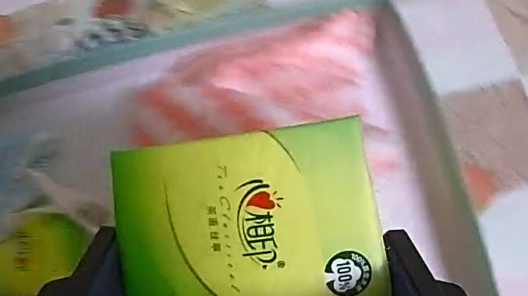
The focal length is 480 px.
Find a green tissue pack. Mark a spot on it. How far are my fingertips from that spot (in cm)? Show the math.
Where the fingertips would meet: at (250, 240), depth ~ 12.9 cm
Green tissue pack: at (245, 229), depth ~ 10.6 cm
Ahead = object depth - fingertip depth = 10.6 - 12.9 = -2.3 cm
Right of the fingertips ~ -0.1 cm
Down from the fingertips ~ -0.9 cm
Straight-line distance = sqrt(ahead**2 + right**2 + down**2) = sqrt((-2.3)**2 + (-0.1)**2 + (-0.9)**2) = 2.5 cm
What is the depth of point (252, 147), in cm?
11.0
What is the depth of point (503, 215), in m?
0.214
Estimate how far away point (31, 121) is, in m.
0.261
